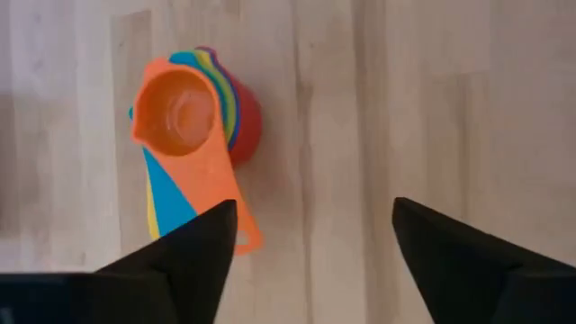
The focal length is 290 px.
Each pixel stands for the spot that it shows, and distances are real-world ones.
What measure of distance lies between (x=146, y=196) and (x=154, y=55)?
136mm

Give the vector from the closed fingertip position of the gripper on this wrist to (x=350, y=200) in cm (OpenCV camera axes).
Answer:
(3.7, 0.9, 11.9)

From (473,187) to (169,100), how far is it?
224 millimetres

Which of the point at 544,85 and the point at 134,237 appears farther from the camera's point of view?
the point at 134,237

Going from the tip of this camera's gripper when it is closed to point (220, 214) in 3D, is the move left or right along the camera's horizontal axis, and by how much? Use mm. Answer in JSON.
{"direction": "left", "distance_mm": 31}

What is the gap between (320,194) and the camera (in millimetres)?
235

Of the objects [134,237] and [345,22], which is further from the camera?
[134,237]

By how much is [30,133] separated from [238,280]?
28.8 centimetres

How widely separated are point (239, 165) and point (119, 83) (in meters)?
0.157

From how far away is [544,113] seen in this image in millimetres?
195

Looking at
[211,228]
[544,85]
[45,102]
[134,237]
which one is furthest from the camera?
[45,102]

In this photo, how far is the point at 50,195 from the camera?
0.314 m

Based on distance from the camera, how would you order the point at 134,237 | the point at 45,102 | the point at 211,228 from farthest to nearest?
the point at 45,102 > the point at 134,237 > the point at 211,228

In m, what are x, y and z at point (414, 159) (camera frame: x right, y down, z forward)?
(0.092, -0.004, 0.216)

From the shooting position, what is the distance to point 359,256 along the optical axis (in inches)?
8.93

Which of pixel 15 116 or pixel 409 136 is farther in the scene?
pixel 15 116

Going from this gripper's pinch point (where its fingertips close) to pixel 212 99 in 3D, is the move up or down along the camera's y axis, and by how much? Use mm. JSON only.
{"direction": "up", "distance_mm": 63}

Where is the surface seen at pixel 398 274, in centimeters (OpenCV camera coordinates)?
(8.2, 8.3, 21.9)

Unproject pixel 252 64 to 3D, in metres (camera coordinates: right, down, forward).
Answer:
(-0.033, -0.087, 0.251)

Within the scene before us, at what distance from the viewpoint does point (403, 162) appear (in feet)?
0.717

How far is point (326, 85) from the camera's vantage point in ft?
0.767

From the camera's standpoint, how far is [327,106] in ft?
0.767

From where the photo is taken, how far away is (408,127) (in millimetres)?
218

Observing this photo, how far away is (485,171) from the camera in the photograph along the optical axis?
20.4 cm

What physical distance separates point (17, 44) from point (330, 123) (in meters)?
0.368

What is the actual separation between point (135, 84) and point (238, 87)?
141 millimetres

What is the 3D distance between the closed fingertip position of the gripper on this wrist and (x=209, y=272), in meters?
0.046
